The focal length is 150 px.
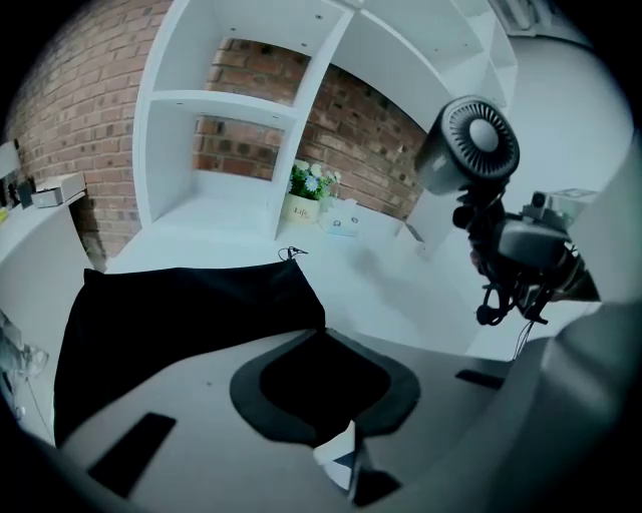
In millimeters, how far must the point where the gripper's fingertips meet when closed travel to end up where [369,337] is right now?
157

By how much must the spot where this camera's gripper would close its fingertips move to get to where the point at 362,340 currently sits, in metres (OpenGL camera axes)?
(0.056, -0.078, -0.099)

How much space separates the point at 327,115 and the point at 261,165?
11.65 inches

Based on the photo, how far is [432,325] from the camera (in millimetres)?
301

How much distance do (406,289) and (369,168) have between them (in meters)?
0.52

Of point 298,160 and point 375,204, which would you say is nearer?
point 298,160

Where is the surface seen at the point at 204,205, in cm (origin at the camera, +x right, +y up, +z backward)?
(-30.8, 12.9, -33.4)

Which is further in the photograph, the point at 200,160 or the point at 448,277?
the point at 448,277

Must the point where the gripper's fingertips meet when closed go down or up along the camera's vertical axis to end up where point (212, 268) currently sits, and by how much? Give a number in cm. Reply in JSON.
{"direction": "up", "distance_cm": 3.1}

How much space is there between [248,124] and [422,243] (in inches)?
33.61

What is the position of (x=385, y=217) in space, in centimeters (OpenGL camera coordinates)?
(32.3, 18.1, -70.6)

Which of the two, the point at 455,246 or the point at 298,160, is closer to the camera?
the point at 298,160

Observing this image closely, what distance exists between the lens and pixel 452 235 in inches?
21.31

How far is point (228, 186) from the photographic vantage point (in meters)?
0.41

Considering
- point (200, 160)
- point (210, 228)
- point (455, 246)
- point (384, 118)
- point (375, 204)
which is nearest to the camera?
point (210, 228)

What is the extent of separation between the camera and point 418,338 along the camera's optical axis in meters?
0.26

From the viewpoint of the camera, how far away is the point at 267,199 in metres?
0.47

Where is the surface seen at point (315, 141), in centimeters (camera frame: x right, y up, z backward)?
(-1.8, 40.8, -47.4)

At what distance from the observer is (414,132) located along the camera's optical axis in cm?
52.1

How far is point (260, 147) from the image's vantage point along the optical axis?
1.426 ft

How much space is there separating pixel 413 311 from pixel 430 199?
2.015 feet

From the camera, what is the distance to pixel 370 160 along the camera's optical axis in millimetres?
573

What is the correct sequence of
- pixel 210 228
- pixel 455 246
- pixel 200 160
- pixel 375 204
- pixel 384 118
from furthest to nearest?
pixel 375 204
pixel 455 246
pixel 384 118
pixel 200 160
pixel 210 228

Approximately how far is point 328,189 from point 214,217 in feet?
1.05

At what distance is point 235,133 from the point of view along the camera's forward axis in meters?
0.38

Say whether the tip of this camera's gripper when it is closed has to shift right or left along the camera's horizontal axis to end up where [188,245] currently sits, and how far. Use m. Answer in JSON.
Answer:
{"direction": "left", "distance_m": 0.247}

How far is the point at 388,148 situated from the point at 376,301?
64.3 cm
